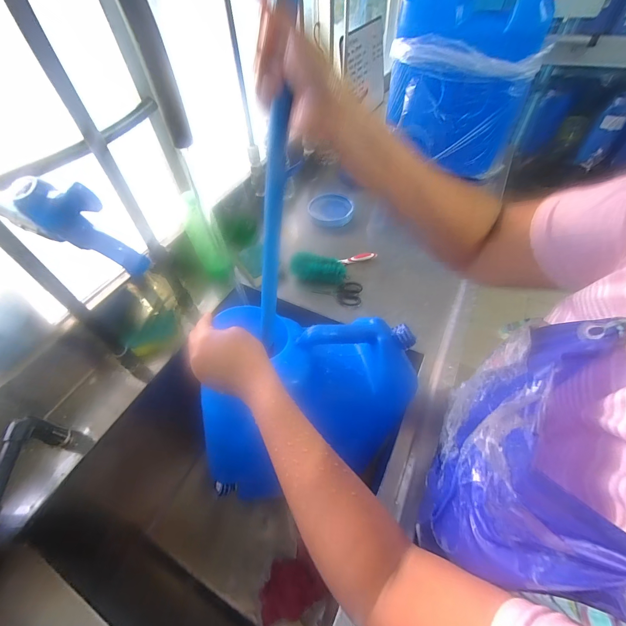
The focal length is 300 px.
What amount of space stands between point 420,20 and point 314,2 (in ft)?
1.41

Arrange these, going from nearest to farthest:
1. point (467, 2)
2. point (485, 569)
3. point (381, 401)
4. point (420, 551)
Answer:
point (485, 569) → point (420, 551) → point (381, 401) → point (467, 2)

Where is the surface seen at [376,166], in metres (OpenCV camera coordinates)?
(0.060, -0.138, 0.285)

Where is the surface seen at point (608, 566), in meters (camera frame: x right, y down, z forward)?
(0.140, 0.120, 0.143)

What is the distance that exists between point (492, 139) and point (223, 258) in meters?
0.74

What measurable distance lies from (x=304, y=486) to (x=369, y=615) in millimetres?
95

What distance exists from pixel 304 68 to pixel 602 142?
8.654 ft

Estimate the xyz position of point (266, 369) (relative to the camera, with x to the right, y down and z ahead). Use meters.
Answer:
(-0.051, 0.062, 0.331)

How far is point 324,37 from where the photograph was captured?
3.471 ft

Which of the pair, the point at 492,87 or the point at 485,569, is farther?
the point at 492,87

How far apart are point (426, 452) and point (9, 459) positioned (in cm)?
56.8

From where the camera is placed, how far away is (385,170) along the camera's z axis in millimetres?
289

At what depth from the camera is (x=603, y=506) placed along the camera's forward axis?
6.28 inches

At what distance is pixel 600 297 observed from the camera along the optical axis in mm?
223

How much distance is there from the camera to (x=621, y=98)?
1793mm

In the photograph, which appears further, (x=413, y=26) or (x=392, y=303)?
(x=413, y=26)

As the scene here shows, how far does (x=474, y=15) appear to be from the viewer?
25.80 inches

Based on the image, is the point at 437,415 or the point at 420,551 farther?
the point at 437,415

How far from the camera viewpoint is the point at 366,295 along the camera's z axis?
2.094 feet

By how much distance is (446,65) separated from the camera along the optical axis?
70.7 cm

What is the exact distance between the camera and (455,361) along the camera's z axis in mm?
533

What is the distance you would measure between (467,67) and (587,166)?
2.00 meters

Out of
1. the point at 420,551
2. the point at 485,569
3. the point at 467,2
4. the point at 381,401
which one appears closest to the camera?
the point at 485,569
